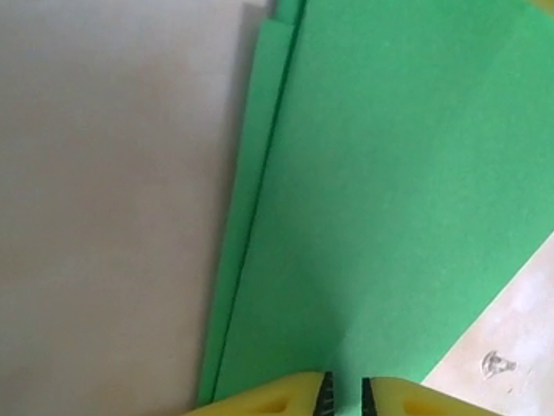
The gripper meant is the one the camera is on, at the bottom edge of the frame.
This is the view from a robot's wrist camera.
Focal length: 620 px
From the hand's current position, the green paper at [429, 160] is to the right.
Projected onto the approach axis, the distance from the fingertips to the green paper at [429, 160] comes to 0.6 inches.
